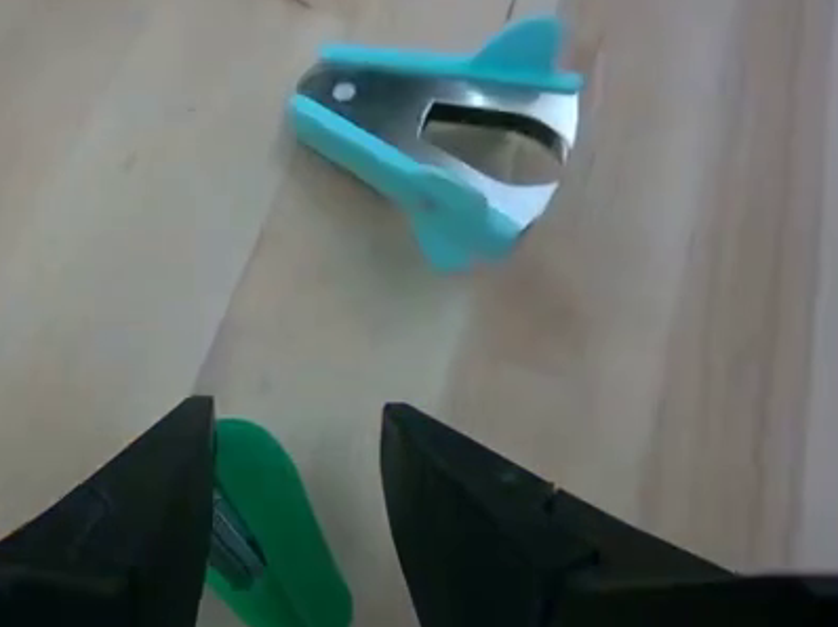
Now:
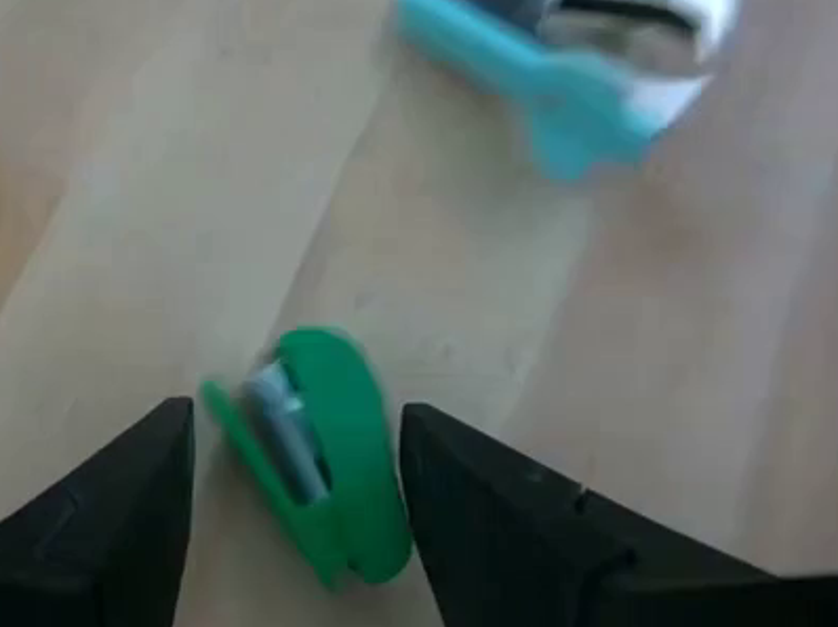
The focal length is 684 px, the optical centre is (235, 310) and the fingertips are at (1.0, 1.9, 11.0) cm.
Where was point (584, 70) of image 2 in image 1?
[454, 178]
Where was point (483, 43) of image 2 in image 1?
[365, 152]
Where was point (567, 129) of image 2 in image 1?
[444, 228]
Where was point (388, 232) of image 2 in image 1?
[288, 321]
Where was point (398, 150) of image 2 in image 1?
[295, 247]
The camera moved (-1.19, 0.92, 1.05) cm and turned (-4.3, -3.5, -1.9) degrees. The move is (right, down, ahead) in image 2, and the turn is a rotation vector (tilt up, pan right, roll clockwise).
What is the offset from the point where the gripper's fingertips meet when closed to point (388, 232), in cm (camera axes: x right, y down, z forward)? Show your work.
Match in image 1: (288, 321)
Lens distortion: small
With the camera's turn undone = (288, 321) rotated by (4.3, 3.5, 1.9) degrees = (331, 272)
Disparity in x = 331 − 388 = -57 px
Pixels from centre = 331 − 235 = 96 px
Depth = (focal length × move right − pixels from centre × move ahead) ÷ disparity = (684 × (-1.19) − 96 × 1.05) ÷ (-57) = (-813.96 − 100.8) ÷ (-57) = -914.76 ÷ (-57) = 16.0 cm
Right of the camera = (x − centre x) × depth ÷ focal length = (388 − 235) × 16.0 ÷ 684 = 3.6 cm
Down from the camera = (y − centre y) × depth ÷ focal length = (232 − 310) × 16.0 ÷ 684 = -1.8 cm
From the fingertips = (right, down, depth) − fingertips = (3.6, -1.8, 16.0) − (1.0, 1.9, 11.0) = (2.6, -3.7, 5.0) cm
Between the fingers? no
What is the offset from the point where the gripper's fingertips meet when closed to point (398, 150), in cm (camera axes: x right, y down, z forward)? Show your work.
Match in image 1: (295, 247)
Lens distortion: small
With the camera's turn undone = (295, 247) rotated by (4.3, 3.5, 1.9) degrees = (341, 197)
Disparity in x = 341 − 398 = -57 px
Pixels from centre = 341 − 235 = 106 px
Depth = (focal length × move right − pixels from centre × move ahead) ÷ disparity = (684 × (-1.19) − 106 × 1.05) ÷ (-57) = (-813.96 − 111.3) ÷ (-57) = -925.26 ÷ (-57) = 16.2 cm
Right of the camera = (x − centre x) × depth ÷ focal length = (398 − 235) × 16.2 ÷ 684 = 3.9 cm
Down from the camera = (y − centre y) × depth ÷ focal length = (150 − 310) × 16.2 ÷ 684 = -3.8 cm
From the fingertips = (right, down, depth) − fingertips = (3.9, -3.8, 16.2) − (1.0, 1.9, 11.0) = (2.9, -5.7, 5.2) cm
Between the fingers? no
